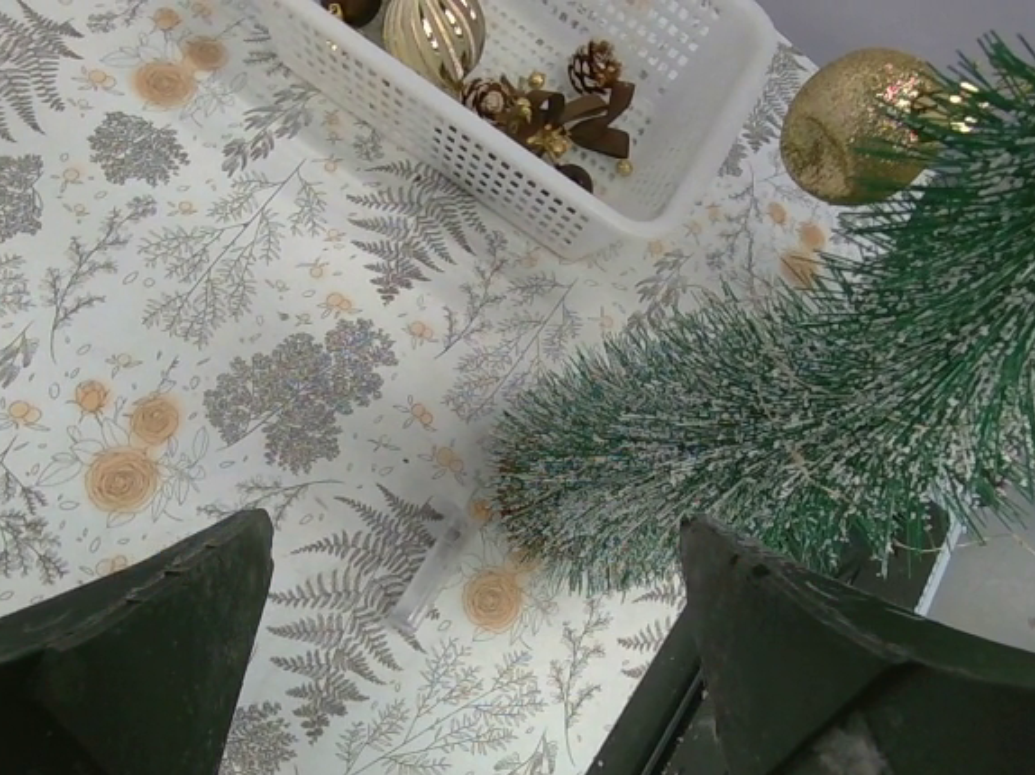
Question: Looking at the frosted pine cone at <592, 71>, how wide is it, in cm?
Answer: 4.2

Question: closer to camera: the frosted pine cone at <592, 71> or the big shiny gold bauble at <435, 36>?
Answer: big shiny gold bauble

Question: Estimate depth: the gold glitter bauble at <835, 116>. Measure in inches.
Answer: 6.7

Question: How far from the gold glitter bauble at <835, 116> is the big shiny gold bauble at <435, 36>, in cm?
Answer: 39.4

